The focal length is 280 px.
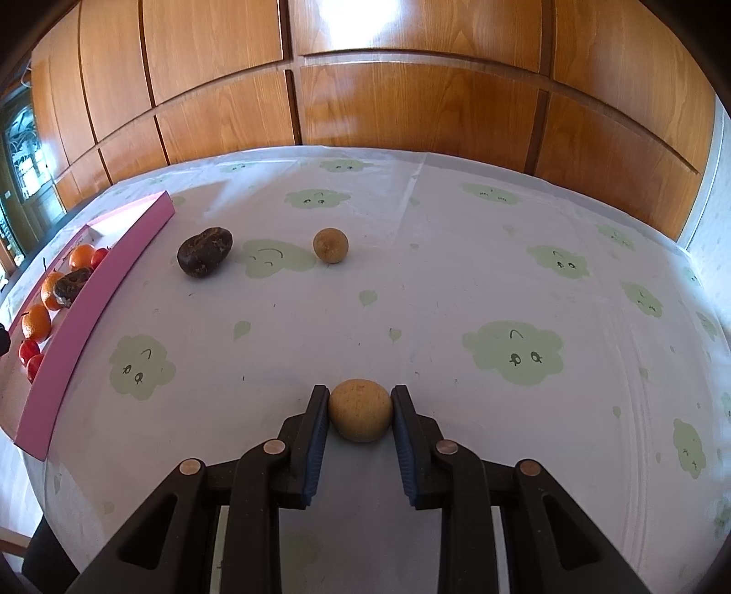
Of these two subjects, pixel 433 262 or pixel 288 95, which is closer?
pixel 433 262

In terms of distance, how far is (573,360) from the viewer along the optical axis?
13.2cm

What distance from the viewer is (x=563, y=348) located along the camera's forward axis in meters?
0.138

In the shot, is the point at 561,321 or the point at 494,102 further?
the point at 494,102

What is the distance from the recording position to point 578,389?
0.119 meters

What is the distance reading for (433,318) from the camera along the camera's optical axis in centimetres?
15.6

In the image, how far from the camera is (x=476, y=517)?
1.92 inches

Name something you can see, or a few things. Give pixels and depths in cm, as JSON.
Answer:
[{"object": "dark fruit", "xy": [204, 251], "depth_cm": 17.1}, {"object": "tan round fruit", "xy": [360, 410], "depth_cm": 10.2}, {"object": "counter", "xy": [457, 274], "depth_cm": 18.0}]

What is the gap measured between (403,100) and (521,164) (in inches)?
7.99

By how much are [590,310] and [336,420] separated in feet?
0.632

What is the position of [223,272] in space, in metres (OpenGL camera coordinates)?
(-0.101, 0.034, -0.188)

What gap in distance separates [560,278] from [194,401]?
26.0 cm

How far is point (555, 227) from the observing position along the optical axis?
22.7 cm

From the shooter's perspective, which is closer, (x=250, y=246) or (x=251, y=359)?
(x=251, y=359)

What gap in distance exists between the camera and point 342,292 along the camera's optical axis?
17.1 centimetres

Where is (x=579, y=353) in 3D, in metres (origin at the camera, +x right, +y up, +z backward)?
(0.137, -0.022, -0.135)

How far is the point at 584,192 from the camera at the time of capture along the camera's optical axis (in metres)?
0.311

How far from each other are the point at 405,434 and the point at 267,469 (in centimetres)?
4.5
